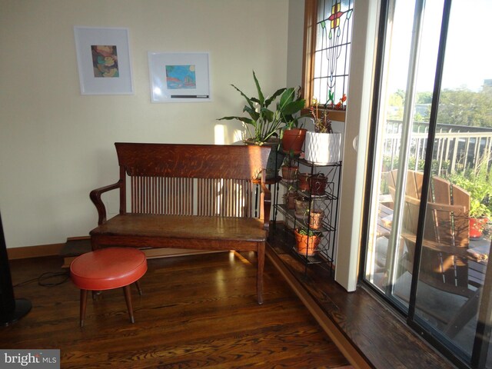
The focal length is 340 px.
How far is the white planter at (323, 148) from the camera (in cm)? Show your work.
Edges: (304, 148), (341, 148)
True size ≈ 24.7 cm
Size in pixels = 341 - 304 = 37 px
Distance from the camera = focal length * true size / size in pixels = 340 * 24.7 / 37 = 227.0 cm
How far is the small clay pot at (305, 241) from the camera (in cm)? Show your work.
Edges: (304, 230), (304, 256)
True size ≈ 19.5 cm
Size in pixels = 256 - 230 = 26 px
Distance from the camera = focal length * true size / size in pixels = 340 * 19.5 / 26 = 255.0 cm
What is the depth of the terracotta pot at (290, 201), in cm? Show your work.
Edges: (290, 191), (290, 209)
True size ≈ 15.1 cm
Size in pixels = 209 - 191 = 18 px
Distance from the camera = focal length * true size / size in pixels = 340 * 15.1 / 18 = 285.2 cm
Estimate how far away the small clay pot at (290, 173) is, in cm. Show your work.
Edges: (281, 172), (297, 172)
True size ≈ 13.7 cm
Size in pixels = 297 - 281 = 16 px
Distance from the camera = focal length * true size / size in pixels = 340 * 13.7 / 16 = 291.1 cm
